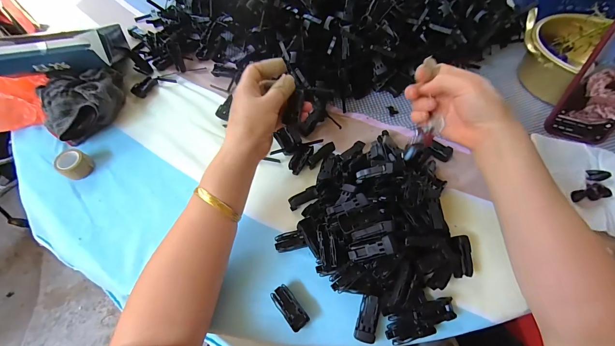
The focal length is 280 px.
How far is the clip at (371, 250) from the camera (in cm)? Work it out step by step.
Endpoints: (349, 258), (391, 244)
Physical size ≈ 4.6 cm
Size in the image = √((391 − 349)² + (258 − 244)²) = 44 px
Depth = focal length × physical size / size in the image = 280 × 4.6 / 44 = 29.3 cm
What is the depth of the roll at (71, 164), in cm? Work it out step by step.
Endpoints: (53, 164), (94, 164)
Physical size ≈ 5.7 cm
Size in the image = 94 − 53 = 41 px
Depth = focal length × physical size / size in the image = 280 × 5.7 / 41 = 38.9 cm
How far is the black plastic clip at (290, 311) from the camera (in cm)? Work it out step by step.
Endpoints: (275, 288), (303, 327)
Physical size ≈ 5.1 cm
Size in the image = √((303 − 275)² + (327 − 288)²) = 48 px
Depth = focal length × physical size / size in the image = 280 × 5.1 / 48 = 29.8 cm
